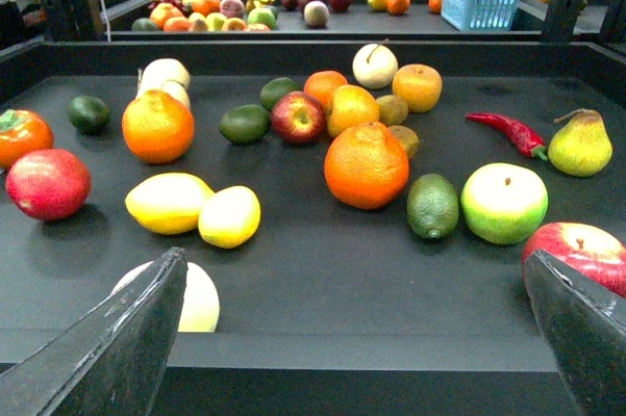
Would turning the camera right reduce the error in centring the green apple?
Yes
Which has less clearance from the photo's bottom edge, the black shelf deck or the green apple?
The black shelf deck
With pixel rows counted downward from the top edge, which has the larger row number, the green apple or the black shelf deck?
The black shelf deck
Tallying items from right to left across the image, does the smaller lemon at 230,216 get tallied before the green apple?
No
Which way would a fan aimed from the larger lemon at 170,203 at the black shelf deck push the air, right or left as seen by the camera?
Right
